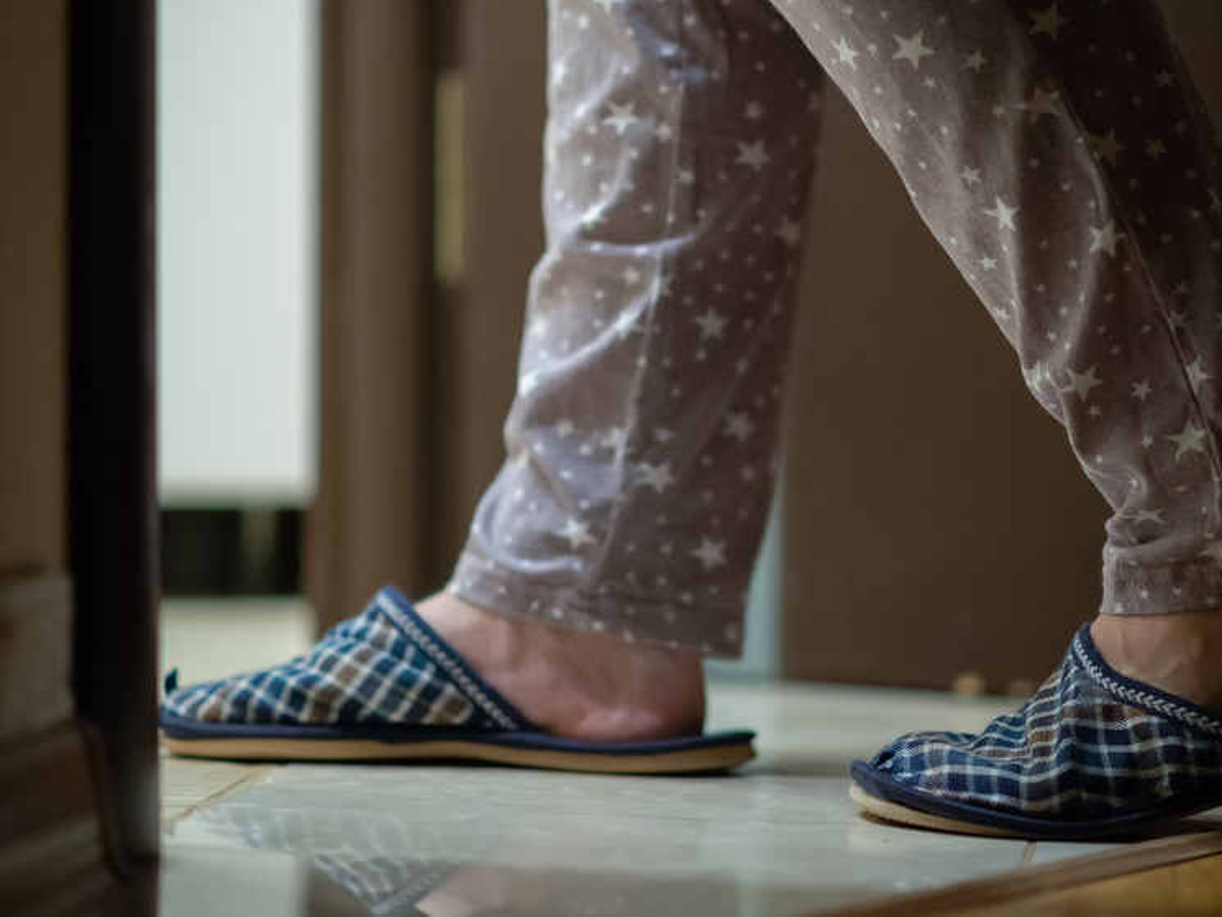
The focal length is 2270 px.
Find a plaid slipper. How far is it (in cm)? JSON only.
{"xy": [1126, 755], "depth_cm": 86.9}
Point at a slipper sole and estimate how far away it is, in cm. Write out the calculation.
Pixel: (460, 755)
Opposite edges: (159, 745), (755, 755)
Span in pixels = sqrt((755 - 159)^2 + (755 - 745)^2) = 596 px
Physical span: about 27.5 cm
Depth = focal length * physical span / span in pixels = 2270 * 27.5 / 596 = 104.7 cm
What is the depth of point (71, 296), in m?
0.756
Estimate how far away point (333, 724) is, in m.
1.049
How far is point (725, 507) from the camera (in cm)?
107.5
